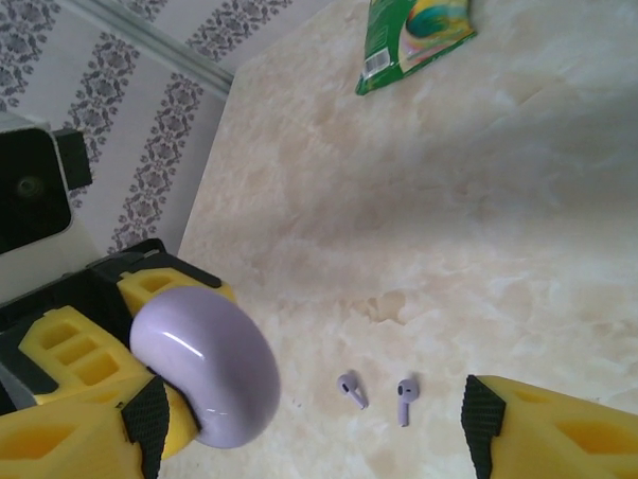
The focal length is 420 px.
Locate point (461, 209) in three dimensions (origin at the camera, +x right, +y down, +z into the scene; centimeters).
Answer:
(10.8, -2.3, 31.8)

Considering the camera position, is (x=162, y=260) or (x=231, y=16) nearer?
(x=162, y=260)

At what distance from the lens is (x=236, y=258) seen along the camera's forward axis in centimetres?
57.1

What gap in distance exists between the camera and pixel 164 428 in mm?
92

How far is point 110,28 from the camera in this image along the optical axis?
734mm

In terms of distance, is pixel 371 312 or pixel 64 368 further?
pixel 371 312

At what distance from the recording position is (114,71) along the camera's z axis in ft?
2.438

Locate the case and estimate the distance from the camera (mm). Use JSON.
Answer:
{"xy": [202, 368], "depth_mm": 104}

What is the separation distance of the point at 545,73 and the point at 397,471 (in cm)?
30.1

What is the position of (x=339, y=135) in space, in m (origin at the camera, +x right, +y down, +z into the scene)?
(0.023, -0.119, 0.477)

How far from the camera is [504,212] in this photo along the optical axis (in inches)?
11.39

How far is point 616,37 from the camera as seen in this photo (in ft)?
0.882

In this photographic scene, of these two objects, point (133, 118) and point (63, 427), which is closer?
point (63, 427)

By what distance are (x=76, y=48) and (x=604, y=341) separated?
840 millimetres

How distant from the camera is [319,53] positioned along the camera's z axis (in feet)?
1.901

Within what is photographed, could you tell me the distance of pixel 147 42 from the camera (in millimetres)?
765

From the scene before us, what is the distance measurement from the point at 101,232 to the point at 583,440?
0.786m

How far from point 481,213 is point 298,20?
0.504 meters
